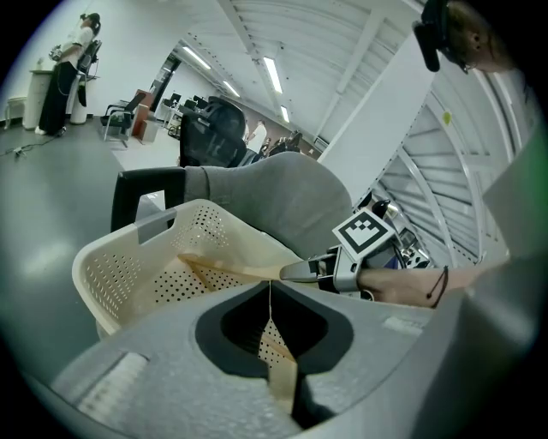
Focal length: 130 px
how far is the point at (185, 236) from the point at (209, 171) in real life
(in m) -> 0.140 meters
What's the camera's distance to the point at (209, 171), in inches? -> 9.3 inches
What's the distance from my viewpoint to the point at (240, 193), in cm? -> 31.8 centimeters
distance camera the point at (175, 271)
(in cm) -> 22.1 centimeters
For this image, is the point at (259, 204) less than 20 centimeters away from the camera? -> no
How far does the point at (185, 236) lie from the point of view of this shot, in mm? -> 233 millimeters
